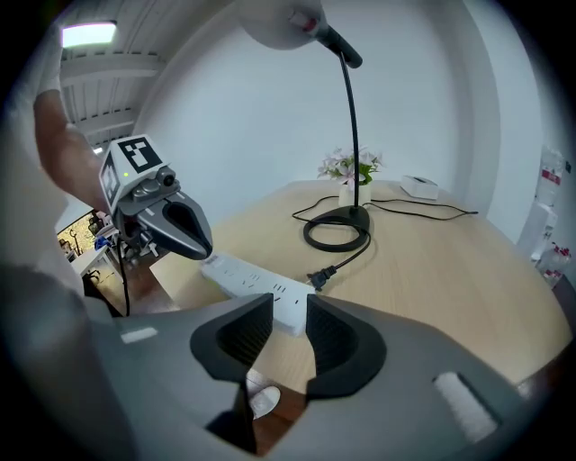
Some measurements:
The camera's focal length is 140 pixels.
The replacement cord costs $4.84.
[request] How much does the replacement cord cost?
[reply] $4.84
[request] Determine whether the plug near (321, 278) or the small flower pot near (353, 172) is closer to the camera.
[reply] the plug
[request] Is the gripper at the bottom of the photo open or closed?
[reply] The gripper is open, with a gap between its two black fingers.
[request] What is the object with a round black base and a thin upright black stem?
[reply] It is a desk lamp.
[request] Between the spot at (187, 129) and the spot at (309, 241), which is at greater depth?
[reply] the spot at (187, 129)
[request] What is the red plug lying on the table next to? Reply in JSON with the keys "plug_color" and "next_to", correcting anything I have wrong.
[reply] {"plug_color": "black, not red", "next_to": "white power strip"}
